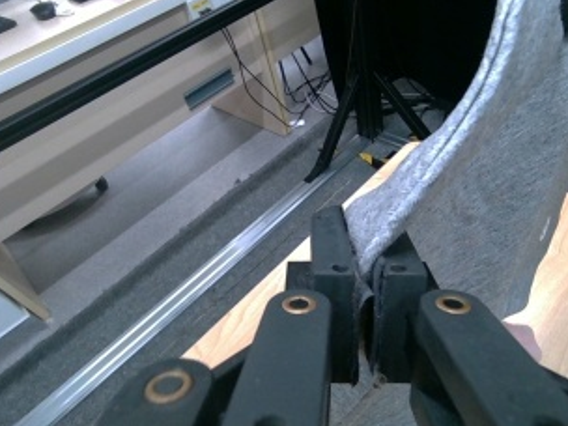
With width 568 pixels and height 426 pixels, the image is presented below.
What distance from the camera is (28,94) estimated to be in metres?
1.092

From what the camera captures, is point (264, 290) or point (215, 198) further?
point (215, 198)

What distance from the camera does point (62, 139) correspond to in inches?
47.60

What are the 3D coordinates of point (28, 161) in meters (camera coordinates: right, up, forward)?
(-0.712, 0.144, 1.175)

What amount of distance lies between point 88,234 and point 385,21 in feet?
4.662

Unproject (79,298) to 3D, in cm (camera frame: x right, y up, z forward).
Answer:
(-69.4, -29.1, 141.8)

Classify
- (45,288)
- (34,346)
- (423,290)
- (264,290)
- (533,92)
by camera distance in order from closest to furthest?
1. (423,290)
2. (533,92)
3. (264,290)
4. (34,346)
5. (45,288)

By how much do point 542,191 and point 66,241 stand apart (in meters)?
1.759

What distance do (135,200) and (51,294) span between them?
18.39 inches

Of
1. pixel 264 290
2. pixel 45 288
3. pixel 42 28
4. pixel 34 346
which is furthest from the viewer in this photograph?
pixel 45 288

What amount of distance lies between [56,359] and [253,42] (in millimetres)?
1251

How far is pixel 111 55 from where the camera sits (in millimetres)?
1181

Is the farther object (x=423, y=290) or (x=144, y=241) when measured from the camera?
(x=144, y=241)

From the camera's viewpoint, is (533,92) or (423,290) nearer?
(423,290)

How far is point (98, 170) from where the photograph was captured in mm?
1319

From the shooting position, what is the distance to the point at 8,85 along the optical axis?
1.040 m

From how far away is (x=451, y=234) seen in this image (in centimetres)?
14.9

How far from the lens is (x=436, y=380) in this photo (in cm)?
6.7

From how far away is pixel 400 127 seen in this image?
1679 mm

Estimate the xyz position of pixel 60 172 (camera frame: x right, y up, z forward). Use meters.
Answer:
(-0.661, 0.119, 1.243)

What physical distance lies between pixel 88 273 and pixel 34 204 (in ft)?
1.158

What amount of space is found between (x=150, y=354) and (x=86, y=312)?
1.008ft

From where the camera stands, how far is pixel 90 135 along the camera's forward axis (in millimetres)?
1259
